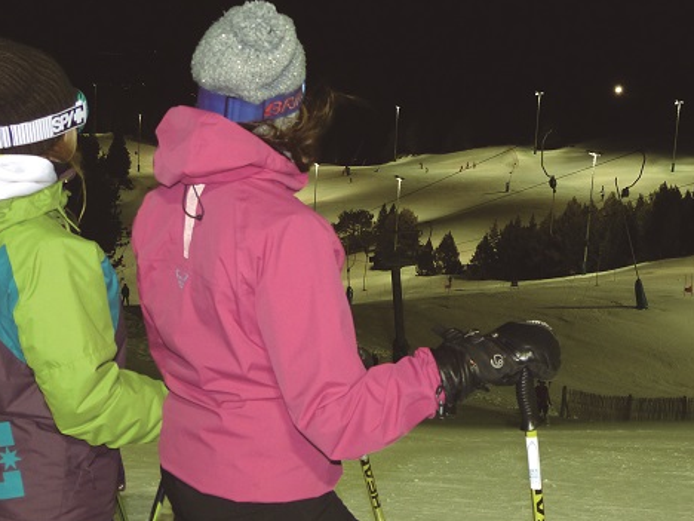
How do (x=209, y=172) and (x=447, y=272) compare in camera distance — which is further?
(x=447, y=272)

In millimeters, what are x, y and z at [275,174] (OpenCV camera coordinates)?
(-146, -175, 2417)

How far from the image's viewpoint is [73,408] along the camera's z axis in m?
2.57

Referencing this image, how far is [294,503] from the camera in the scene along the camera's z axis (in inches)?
94.7

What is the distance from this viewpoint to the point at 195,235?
241cm

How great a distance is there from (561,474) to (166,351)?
17.8ft

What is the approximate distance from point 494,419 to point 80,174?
18315 mm

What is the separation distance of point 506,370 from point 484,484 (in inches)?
188

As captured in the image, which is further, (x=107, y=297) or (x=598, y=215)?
(x=598, y=215)

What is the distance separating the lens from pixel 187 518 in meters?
2.56

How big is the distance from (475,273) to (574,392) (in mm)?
39580

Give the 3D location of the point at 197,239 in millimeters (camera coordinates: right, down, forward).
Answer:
(-299, -42, 2400)

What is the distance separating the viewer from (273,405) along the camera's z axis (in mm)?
2376

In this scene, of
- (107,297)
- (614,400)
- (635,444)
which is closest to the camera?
(107,297)

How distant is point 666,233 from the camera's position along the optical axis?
2637 inches

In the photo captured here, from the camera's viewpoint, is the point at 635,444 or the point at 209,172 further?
the point at 635,444

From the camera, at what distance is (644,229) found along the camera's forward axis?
6822 centimetres

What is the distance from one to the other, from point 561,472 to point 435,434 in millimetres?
3326

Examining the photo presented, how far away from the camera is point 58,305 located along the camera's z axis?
8.37 feet

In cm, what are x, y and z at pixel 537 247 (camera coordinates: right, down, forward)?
(1032, -72, 6357)

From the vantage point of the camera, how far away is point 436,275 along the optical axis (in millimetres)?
64333

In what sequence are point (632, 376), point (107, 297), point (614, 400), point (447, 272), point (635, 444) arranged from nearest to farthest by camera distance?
point (107, 297)
point (635, 444)
point (614, 400)
point (632, 376)
point (447, 272)

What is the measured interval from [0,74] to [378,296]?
2058 inches
